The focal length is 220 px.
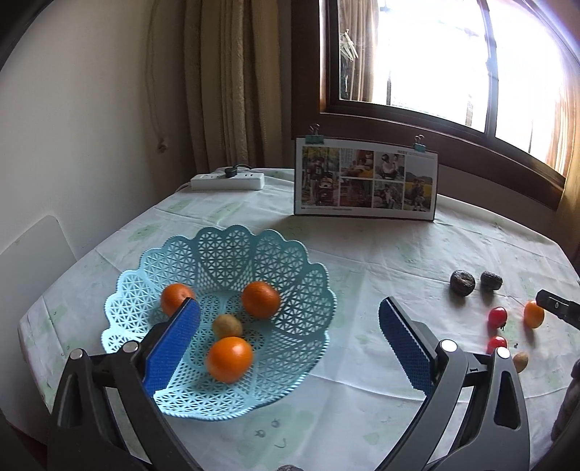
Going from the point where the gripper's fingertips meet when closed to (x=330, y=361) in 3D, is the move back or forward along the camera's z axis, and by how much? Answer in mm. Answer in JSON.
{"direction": "forward", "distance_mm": 48}

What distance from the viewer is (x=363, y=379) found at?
15.9cm

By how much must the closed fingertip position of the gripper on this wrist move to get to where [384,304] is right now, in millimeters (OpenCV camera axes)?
(49, -1, -30)

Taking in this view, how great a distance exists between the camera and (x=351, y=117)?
0.70 meters

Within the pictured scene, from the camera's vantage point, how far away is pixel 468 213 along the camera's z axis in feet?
1.34

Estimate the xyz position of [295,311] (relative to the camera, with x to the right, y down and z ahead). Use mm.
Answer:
(7, 71, 207)

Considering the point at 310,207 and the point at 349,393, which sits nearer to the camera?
the point at 349,393

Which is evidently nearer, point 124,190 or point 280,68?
point 124,190

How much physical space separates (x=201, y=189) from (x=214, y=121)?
380 millimetres

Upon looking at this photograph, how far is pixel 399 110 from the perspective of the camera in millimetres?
692

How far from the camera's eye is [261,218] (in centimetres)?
39.6

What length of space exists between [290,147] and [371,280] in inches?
28.46

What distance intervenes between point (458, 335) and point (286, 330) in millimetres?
197

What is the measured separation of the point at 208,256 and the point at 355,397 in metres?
0.22

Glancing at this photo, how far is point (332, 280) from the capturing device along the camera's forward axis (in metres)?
0.27

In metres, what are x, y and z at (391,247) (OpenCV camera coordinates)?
(0.162, 0.015, 0.323)

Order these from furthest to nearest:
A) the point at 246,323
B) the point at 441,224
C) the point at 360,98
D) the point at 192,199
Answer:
1. the point at 360,98
2. the point at 192,199
3. the point at 441,224
4. the point at 246,323

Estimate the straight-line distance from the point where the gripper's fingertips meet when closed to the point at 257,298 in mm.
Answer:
77

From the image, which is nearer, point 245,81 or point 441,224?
point 441,224

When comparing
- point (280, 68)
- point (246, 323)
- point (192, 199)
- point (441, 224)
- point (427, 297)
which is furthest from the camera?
point (280, 68)

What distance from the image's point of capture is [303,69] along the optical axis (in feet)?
2.15

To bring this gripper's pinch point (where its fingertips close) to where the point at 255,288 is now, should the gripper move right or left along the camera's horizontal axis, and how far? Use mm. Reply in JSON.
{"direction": "left", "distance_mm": 30}

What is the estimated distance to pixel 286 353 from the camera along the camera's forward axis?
0.17 m

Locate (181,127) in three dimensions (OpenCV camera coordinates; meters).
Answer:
(-0.421, -0.433, 0.729)

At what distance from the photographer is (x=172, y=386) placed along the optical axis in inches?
5.15

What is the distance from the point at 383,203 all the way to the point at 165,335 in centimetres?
40.4

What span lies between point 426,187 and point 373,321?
309mm
